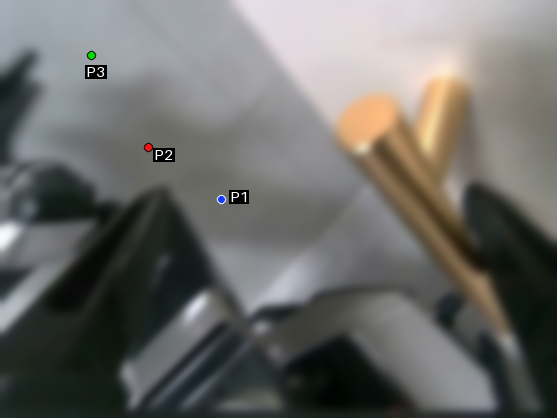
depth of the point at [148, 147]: 25.4 in.
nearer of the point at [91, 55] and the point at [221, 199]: The point at [91, 55].
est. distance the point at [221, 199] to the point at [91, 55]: 13.3 in.
